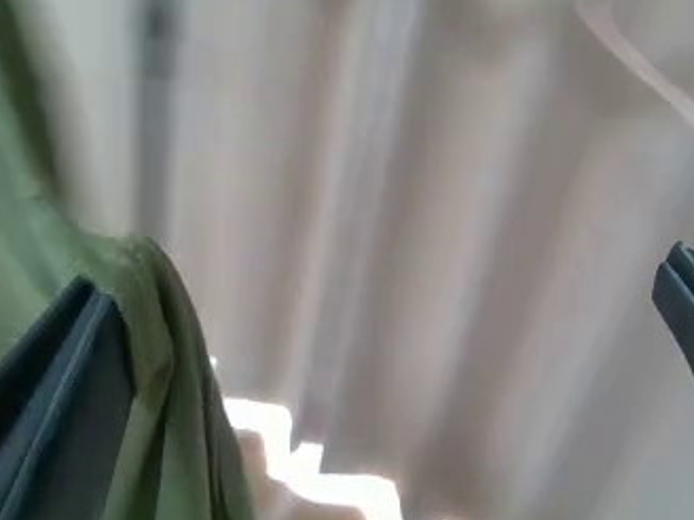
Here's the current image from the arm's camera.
**How far away from the viewer does the spot at pixel x=218, y=294 sit? Measure in inches. Use a full sentence.**
In this image, the depth of the spot at pixel x=218, y=294 is roughly 46.7 inches.

**I need to know: is the spot at pixel x=428, y=89 over 10 inches from the camera?**
Yep.

**Quick one: depth of the spot at pixel x=191, y=206? Measure in inches. Use a full sentence.**
The z-distance from the camera to the spot at pixel x=191, y=206 is 43.8 inches.

**Depth estimate for the spot at pixel x=623, y=189, please. Measure in inches. Use a full sentence.**
The spot at pixel x=623, y=189 lies at roughly 29.6 inches from the camera.

**The spot at pixel x=381, y=430 is how far from the camera? Measure in inches. Use a full sentence.**
The spot at pixel x=381, y=430 has a depth from the camera of 43.5 inches.

**Which is farther out, the spot at pixel x=371, y=360 or the spot at pixel x=574, y=305? Use a full sentence.**
Of the pair the spot at pixel x=371, y=360 and the spot at pixel x=574, y=305, the one farther out is the spot at pixel x=371, y=360.

**Tell me the distance between the spot at pixel x=381, y=430 and the spot at pixel x=191, y=206. Measure in inches. Use a full sentence.**
The distance of the spot at pixel x=381, y=430 from the spot at pixel x=191, y=206 is about 18.6 inches.

**How far apart, point to point, are the spot at pixel x=371, y=360 and the spot at pixel x=623, y=189? Measure in inches. Use a full sentence.**
As the crow flies, the spot at pixel x=371, y=360 to the spot at pixel x=623, y=189 is 18.4 inches.

